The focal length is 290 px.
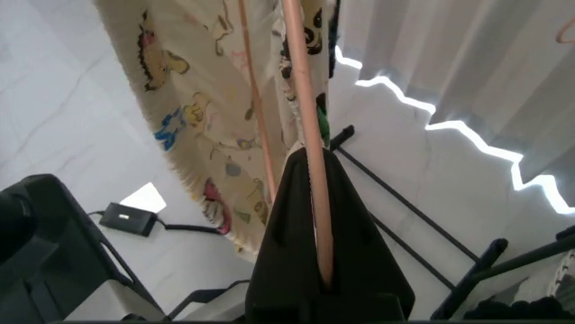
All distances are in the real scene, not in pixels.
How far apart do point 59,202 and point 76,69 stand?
1688 mm

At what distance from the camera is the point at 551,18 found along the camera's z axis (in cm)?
82.6

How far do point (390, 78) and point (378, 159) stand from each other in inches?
17.44

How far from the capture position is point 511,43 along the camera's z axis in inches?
37.22

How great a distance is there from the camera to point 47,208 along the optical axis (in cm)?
38.3

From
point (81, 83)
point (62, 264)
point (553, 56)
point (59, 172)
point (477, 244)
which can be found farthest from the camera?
point (81, 83)

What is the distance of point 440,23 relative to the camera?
1.07 m

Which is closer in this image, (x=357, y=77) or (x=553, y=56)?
(x=553, y=56)

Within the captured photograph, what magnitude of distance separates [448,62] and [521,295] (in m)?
0.86

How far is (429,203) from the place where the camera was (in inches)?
45.30

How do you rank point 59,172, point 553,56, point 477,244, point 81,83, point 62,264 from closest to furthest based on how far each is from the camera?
point 62,264 → point 553,56 → point 477,244 → point 59,172 → point 81,83

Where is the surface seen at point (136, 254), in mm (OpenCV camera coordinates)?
(-597, 364, 1140)

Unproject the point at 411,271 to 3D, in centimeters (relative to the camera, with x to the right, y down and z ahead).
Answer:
(44.0, 38.7, 103.0)

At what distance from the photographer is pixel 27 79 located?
165.9 cm

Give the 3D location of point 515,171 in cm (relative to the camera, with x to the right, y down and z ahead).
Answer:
(91.5, 3.6, 116.2)

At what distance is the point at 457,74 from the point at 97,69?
6.090 feet

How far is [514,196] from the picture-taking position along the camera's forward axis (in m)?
1.13

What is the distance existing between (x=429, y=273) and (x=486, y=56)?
0.79 meters

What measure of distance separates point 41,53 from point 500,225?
2.58 m

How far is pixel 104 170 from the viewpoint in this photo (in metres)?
1.33

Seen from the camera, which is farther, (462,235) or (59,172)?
(59,172)

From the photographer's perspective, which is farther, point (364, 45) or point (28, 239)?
point (364, 45)

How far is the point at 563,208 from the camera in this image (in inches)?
42.39
